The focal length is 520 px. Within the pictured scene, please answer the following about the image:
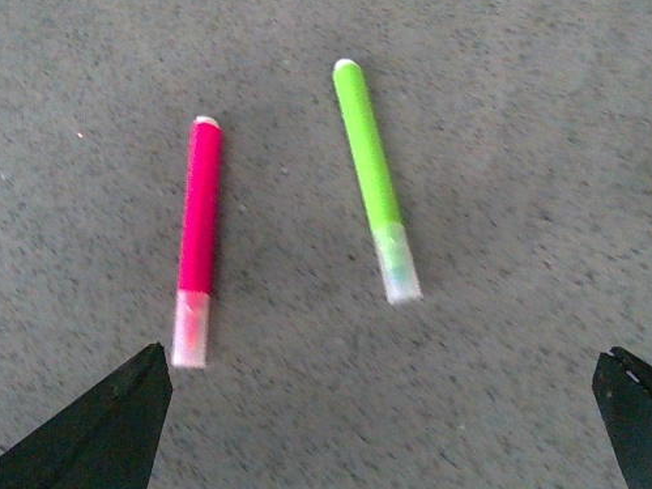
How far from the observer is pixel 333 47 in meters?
0.298

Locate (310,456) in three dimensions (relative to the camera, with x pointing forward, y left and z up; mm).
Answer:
(229, 7, -94)

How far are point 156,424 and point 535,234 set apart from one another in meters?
0.196

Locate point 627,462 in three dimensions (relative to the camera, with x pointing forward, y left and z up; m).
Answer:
(0.089, -0.052, -0.038)

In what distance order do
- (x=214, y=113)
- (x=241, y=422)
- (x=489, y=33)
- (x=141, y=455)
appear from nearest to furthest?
1. (x=141, y=455)
2. (x=241, y=422)
3. (x=489, y=33)
4. (x=214, y=113)

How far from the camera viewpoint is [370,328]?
0.241m

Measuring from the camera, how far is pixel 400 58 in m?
0.286

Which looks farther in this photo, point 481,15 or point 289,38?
point 289,38

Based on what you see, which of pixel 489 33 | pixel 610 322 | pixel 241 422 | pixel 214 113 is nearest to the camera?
pixel 610 322

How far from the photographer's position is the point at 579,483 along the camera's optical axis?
0.204m

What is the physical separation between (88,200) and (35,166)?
0.049 m

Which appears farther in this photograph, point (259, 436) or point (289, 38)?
point (289, 38)

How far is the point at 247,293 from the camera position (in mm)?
260

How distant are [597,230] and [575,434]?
0.294 ft

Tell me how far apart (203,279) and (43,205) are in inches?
4.87

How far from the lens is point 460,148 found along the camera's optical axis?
260 millimetres

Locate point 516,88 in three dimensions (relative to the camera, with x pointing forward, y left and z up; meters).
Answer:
(0.265, -0.098, 0.080)

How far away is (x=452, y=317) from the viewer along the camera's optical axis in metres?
0.235

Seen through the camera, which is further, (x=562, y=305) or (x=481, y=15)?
(x=481, y=15)

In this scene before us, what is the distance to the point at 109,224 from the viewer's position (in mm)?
292

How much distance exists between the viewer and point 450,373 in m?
0.228

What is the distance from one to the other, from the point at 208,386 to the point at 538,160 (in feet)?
0.631

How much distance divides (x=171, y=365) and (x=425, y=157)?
0.163 meters
